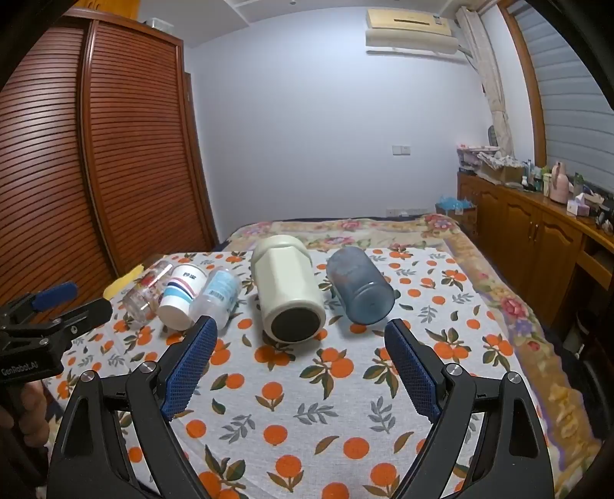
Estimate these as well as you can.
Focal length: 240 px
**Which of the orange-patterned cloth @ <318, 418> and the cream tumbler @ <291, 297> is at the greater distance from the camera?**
The cream tumbler.

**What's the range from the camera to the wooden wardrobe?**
Around 0.643m.

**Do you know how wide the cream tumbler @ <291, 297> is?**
Around 0.066m.

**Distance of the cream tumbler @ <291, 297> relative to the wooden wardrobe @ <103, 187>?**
Around 0.902m.

